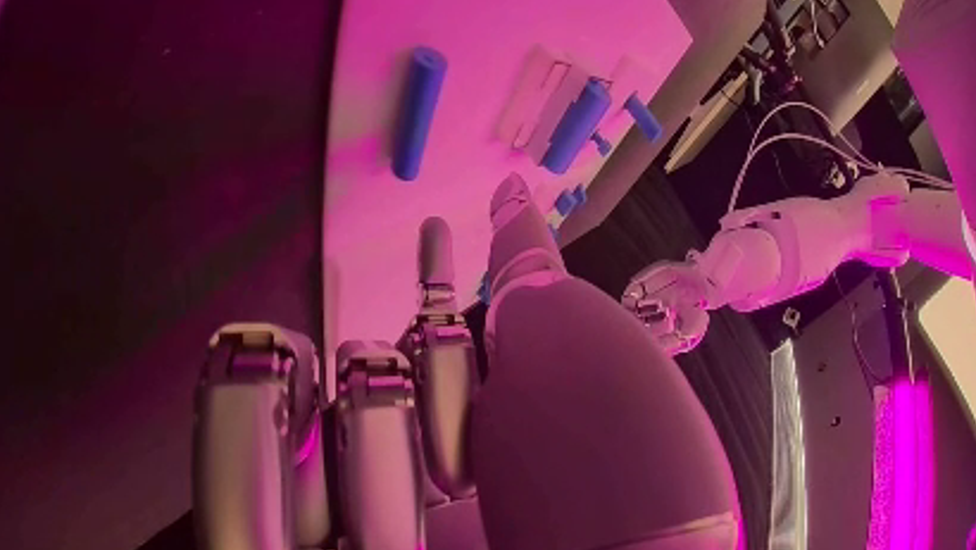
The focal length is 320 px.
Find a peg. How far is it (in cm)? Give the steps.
Location: (422, 115)
Edges: (400, 177), (432, 47)
Size in pixels = √((432 - 400)² + (177 - 47)²) = 134 px
True size ≈ 4.8 cm
Depth = focal length · true size / size in pixels = 320 · 4.8 / 134 = 11.5 cm
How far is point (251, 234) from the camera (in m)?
0.115
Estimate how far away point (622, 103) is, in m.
0.275
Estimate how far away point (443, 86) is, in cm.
13.4
